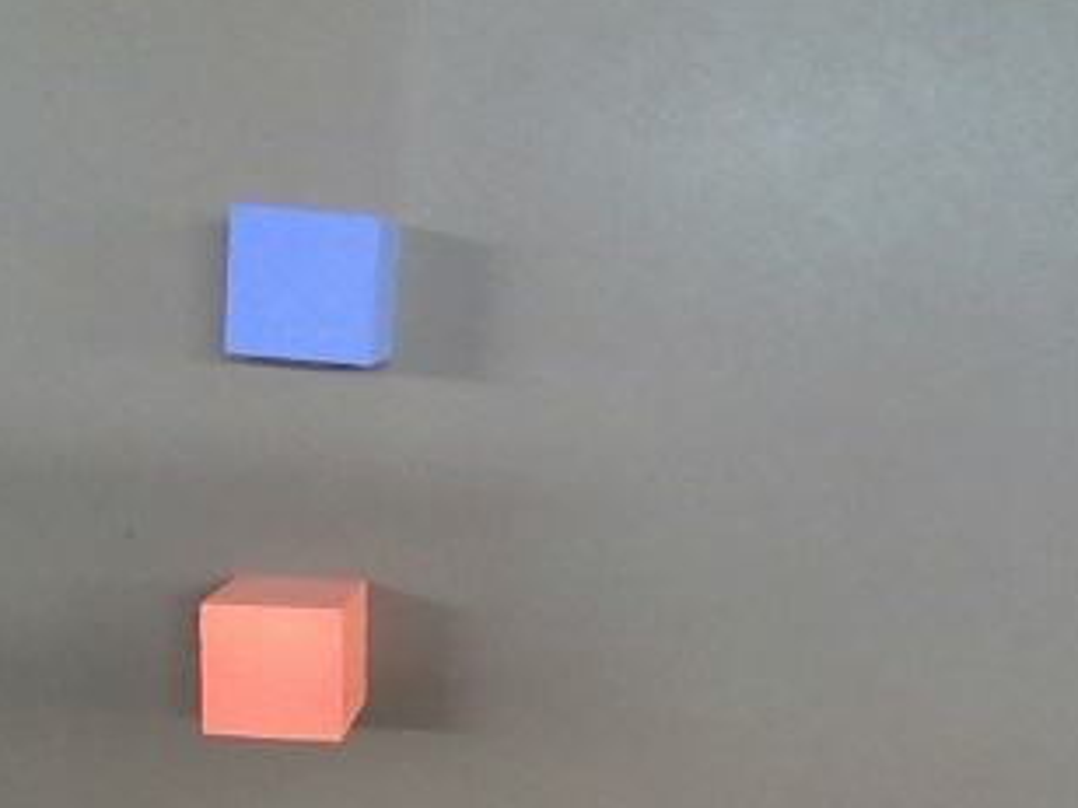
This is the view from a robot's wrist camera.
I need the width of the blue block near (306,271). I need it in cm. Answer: 7 centimeters.
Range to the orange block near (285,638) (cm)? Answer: 58 centimeters.
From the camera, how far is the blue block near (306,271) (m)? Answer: 0.54 meters.
